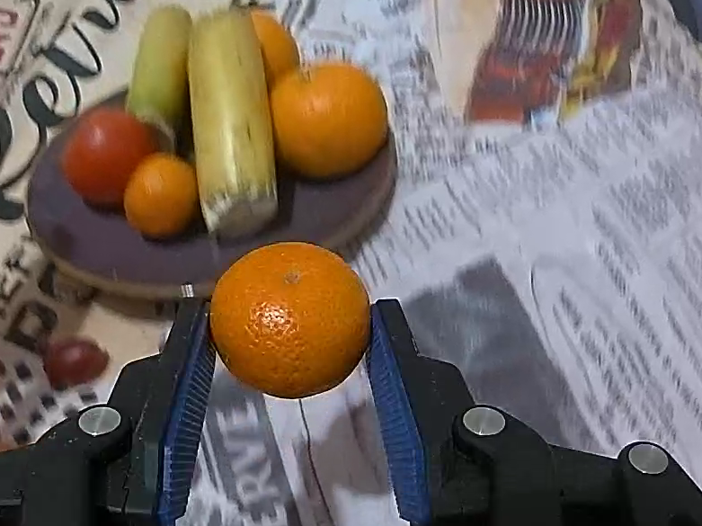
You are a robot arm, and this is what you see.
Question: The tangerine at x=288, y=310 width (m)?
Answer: 0.032 m

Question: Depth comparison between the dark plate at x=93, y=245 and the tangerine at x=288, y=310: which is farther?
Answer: the dark plate

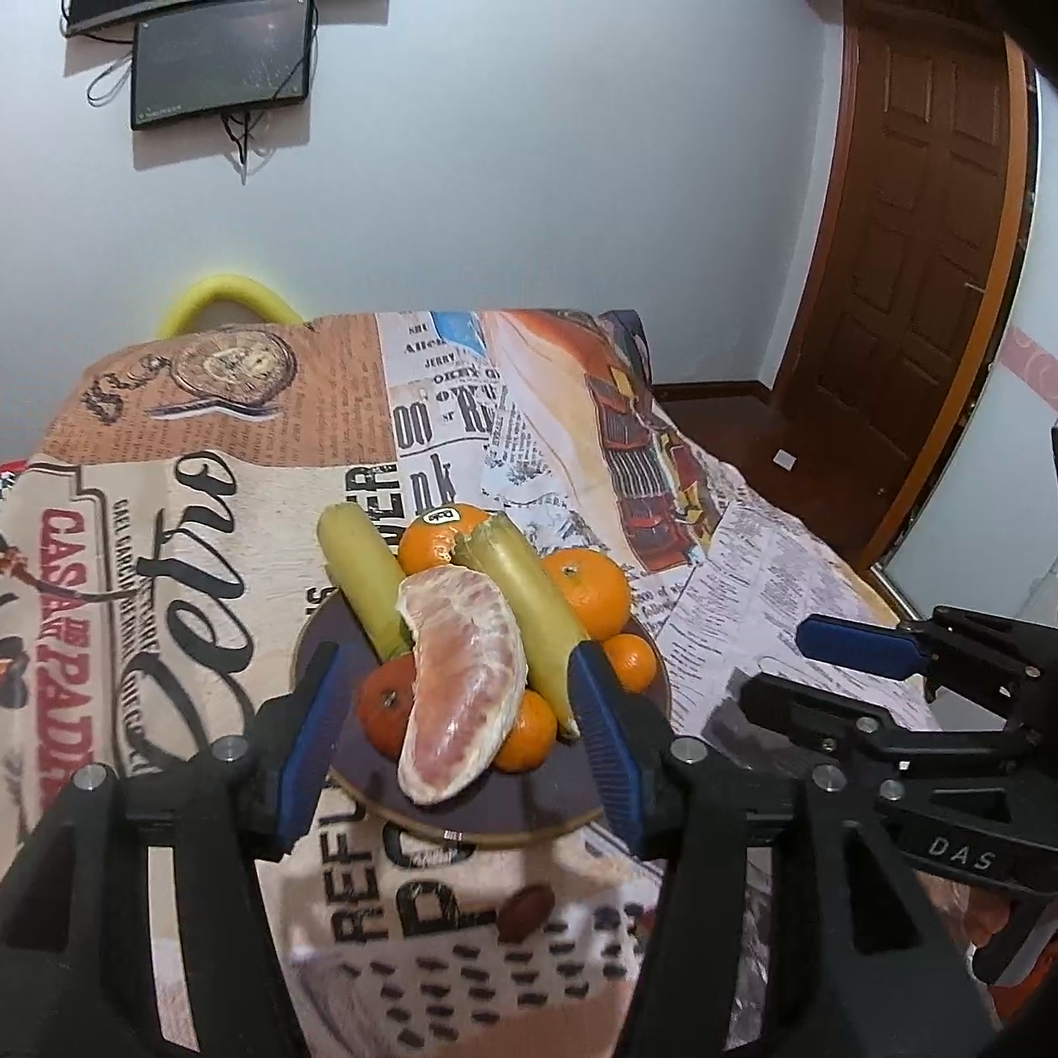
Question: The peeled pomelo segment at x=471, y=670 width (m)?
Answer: 0.043 m

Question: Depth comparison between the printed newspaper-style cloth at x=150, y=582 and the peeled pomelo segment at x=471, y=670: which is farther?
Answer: the printed newspaper-style cloth

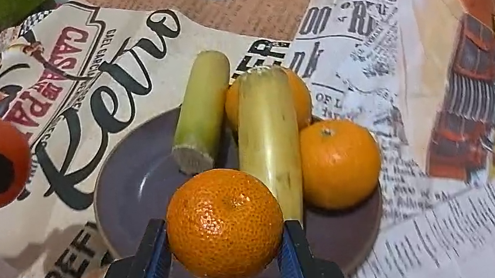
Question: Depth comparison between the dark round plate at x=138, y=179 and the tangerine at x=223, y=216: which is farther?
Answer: the dark round plate

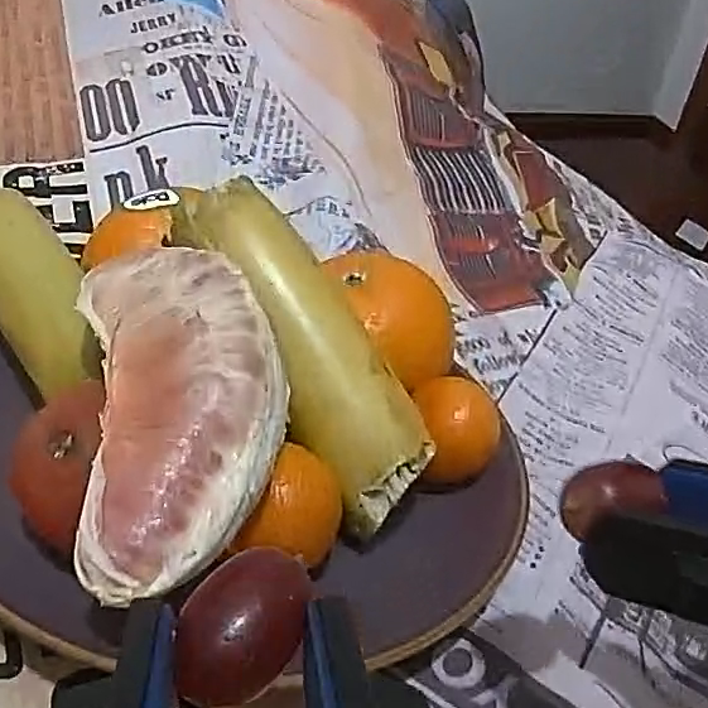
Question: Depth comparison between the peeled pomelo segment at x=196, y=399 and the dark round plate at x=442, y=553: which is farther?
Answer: the dark round plate

